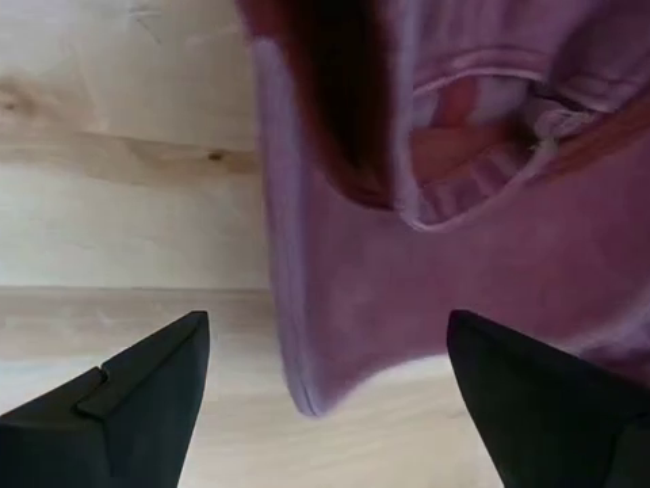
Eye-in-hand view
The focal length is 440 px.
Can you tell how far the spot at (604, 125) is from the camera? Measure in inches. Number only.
5.8
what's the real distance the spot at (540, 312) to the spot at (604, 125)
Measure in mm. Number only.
68
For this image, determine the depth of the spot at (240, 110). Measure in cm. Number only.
12.5
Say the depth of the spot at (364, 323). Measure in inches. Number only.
6.0
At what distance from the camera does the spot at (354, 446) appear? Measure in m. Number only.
0.207
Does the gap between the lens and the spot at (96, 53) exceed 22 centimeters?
no
